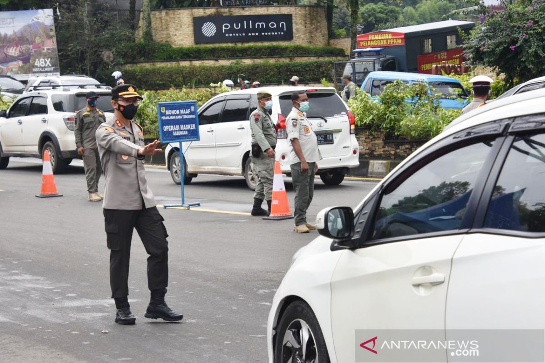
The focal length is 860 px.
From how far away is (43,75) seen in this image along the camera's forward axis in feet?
160

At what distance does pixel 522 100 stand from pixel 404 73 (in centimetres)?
2290

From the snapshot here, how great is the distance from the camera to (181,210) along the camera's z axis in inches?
546

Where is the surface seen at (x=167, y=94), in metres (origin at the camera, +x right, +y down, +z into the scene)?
(-3.10, -2.57, 25.53)

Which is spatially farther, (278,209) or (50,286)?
(278,209)

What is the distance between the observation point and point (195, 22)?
50250 millimetres

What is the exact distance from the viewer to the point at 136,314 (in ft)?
24.6

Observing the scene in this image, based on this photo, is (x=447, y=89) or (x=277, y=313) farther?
(x=447, y=89)

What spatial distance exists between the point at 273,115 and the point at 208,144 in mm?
1874

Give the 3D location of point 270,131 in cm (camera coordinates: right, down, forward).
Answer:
(-4, -73, 1264)

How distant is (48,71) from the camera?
50.1 meters

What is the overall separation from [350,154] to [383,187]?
11.6m

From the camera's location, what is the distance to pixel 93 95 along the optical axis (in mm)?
14953

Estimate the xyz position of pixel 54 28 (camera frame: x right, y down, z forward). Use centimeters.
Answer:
(-1268, -888, 5019)

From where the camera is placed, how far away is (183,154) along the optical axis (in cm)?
1688

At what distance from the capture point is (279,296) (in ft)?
15.3

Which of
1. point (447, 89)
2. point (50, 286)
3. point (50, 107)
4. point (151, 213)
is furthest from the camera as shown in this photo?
point (447, 89)

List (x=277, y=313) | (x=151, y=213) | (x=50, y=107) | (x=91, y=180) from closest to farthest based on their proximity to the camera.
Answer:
(x=277, y=313)
(x=151, y=213)
(x=91, y=180)
(x=50, y=107)

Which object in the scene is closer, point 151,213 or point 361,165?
point 151,213

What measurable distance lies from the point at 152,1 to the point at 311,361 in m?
52.6

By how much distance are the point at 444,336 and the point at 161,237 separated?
13.6 feet

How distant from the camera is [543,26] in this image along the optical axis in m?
19.9

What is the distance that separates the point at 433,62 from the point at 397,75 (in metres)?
13.6
